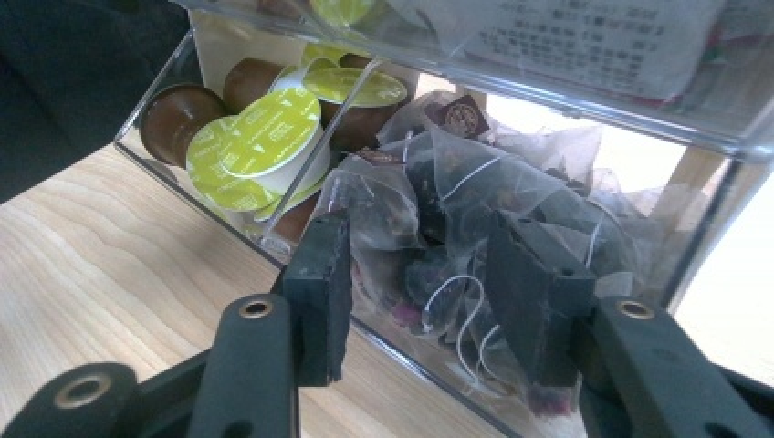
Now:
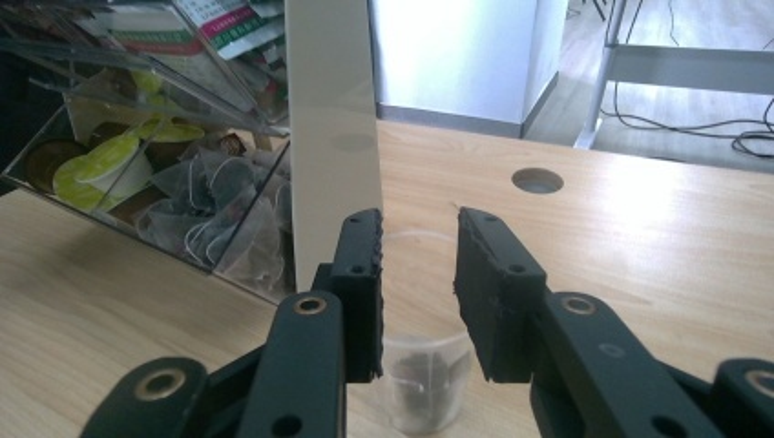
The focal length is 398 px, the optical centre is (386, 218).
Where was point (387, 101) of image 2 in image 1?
hidden
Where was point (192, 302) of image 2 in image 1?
[390, 369]
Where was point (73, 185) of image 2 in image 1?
[221, 175]
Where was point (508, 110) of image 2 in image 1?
hidden
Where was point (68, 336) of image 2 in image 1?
hidden
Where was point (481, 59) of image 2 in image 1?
out of view
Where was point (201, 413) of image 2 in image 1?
on the gripper
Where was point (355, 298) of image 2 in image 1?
on the gripper
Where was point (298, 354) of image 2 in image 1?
on the gripper
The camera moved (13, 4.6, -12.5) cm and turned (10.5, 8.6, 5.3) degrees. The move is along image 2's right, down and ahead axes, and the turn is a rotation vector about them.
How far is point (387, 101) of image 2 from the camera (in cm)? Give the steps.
Same point in image 1: hidden, so can't triangulate
Estimated depth ≈ 199.2 cm
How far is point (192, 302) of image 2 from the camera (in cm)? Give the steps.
Same point in image 1: (390, 369)
Lens distortion: small
With the camera's turn undone = (390, 369) rotated by (-10.5, -8.6, -5.3) degrees = (346, 463)
Parallax in y = 463 − 302 = 161 px
Pixels from centre = 463 − 218 = 245 px
Depth = (focal length × move down − pixels from centre × move ahead) / parallax = (398 × 4.6 − 245 × (-12.5)) / 161 = (1830.8 − (-3062.5)) / 161 = 4893.3 / 161 = 30.4 cm
